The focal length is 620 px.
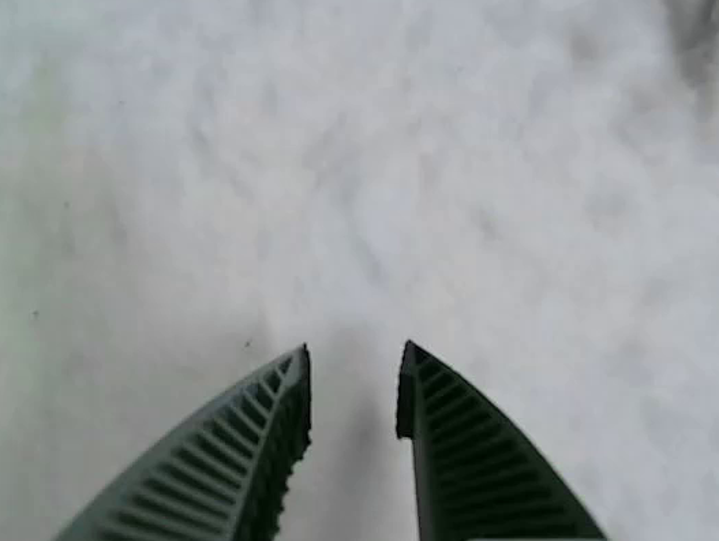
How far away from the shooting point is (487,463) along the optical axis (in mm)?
95

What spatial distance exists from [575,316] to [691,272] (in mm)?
23

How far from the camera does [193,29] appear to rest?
0.448 ft

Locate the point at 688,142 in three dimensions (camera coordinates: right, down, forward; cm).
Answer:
(6.3, -2.5, 12.2)

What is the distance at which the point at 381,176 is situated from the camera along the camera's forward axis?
0.422ft

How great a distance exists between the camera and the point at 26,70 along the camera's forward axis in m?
0.14

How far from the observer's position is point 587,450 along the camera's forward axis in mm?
120

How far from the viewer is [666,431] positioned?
0.12 metres

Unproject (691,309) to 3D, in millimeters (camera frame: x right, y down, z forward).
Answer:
(62, 7, 120)

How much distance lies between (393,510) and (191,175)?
0.08 m

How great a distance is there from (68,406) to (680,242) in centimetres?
12.9

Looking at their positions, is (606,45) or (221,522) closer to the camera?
(221,522)

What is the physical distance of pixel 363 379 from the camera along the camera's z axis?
125 millimetres

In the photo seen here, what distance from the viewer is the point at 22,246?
0.14m

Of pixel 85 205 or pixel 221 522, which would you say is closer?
pixel 221 522

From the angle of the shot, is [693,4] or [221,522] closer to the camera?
[221,522]

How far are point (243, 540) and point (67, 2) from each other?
0.13 metres

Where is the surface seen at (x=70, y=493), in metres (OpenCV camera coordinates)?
(-0.062, 0.047, 0.132)

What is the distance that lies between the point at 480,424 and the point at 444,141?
5.7 centimetres

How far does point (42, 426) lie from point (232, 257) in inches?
2.19

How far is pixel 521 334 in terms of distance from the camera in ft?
0.40
